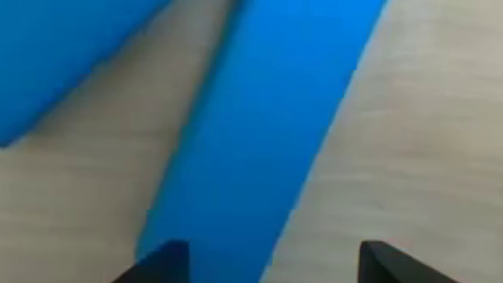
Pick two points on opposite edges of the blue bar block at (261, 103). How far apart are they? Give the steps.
Actual span ≈ 2.5 cm
Endpoints: (206, 79), (326, 132)
Span in pixels = √((326 - 206)² + (132 - 79)²) = 131 px
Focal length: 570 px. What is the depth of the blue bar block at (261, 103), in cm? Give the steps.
Depth = focal length · actual span / span in pixels = 570 · 2.5 / 131 = 10.9 cm
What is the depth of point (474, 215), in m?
0.140
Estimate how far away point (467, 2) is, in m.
0.124
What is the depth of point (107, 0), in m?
0.096
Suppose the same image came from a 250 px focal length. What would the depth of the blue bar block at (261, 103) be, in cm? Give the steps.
Depth = focal length · actual span / span in pixels = 250 · 2.5 / 131 = 4.8 cm
